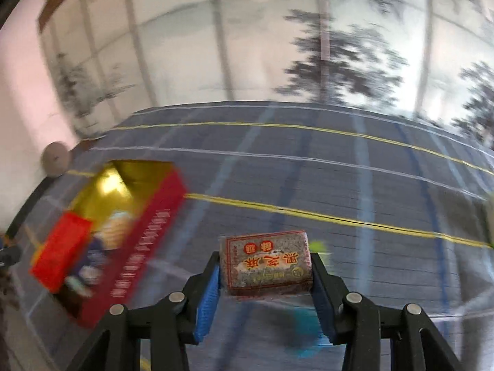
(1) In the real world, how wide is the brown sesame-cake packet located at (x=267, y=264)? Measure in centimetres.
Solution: 4.6 cm
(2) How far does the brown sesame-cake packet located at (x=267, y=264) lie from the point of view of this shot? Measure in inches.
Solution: 4.1 in
